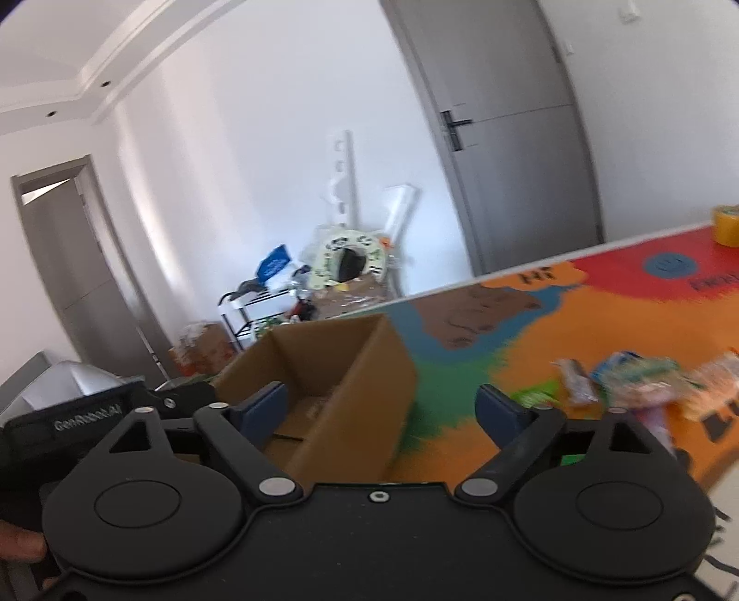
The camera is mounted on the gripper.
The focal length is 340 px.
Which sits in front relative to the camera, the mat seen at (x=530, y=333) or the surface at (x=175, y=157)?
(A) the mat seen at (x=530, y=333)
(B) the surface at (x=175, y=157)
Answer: (A) the mat seen at (x=530, y=333)
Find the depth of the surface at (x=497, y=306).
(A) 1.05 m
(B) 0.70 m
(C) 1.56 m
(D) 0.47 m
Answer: (D) 0.47 m
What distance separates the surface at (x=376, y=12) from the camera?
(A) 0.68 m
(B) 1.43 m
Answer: (B) 1.43 m
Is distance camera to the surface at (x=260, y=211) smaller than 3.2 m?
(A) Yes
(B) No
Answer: (A) Yes
